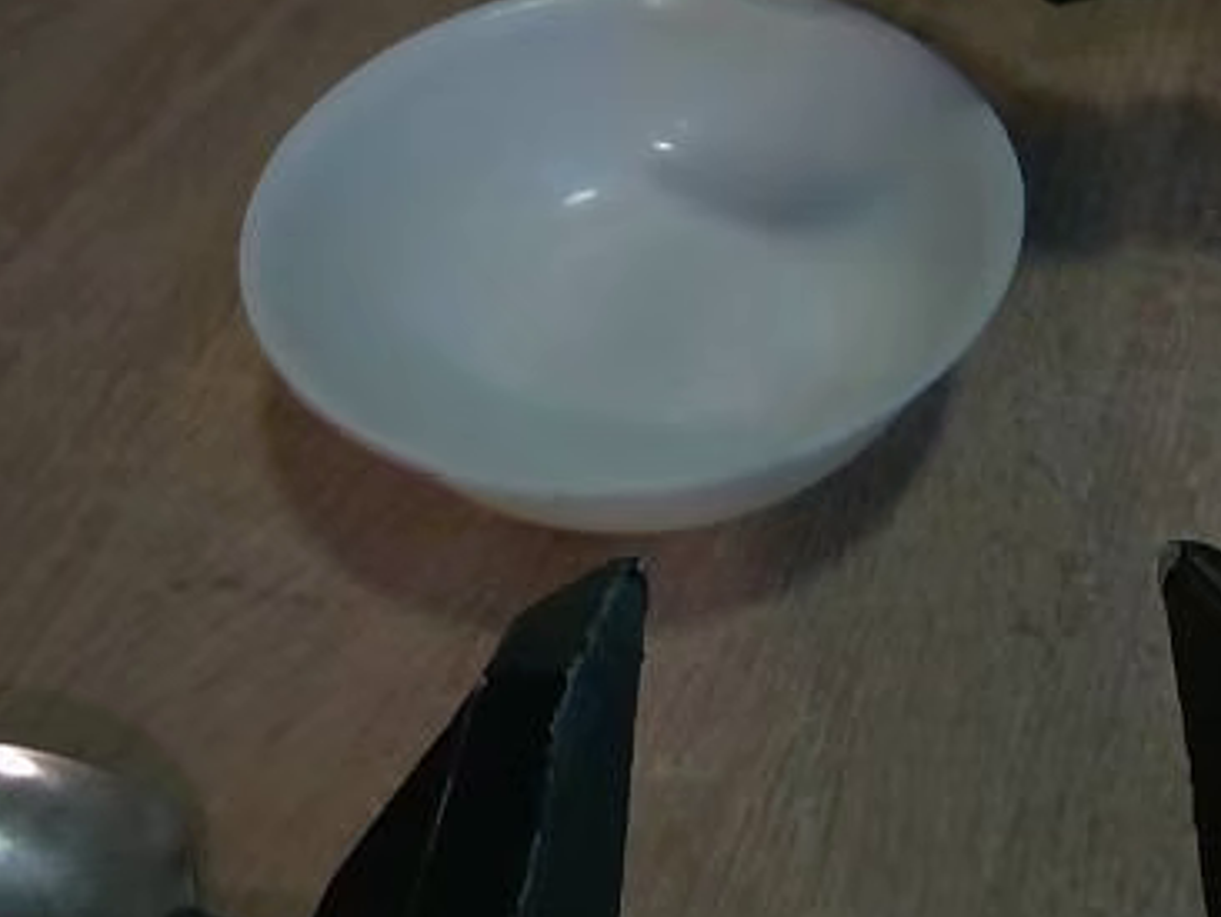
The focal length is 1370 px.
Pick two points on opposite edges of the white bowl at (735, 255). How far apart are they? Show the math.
Actual span ≈ 15.3 cm
Edge pixels: (241, 255), (1015, 255)
Span in the image = 1015 - 241 = 774 px
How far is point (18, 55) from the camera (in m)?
0.385
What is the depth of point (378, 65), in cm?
31.8
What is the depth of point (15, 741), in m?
0.242
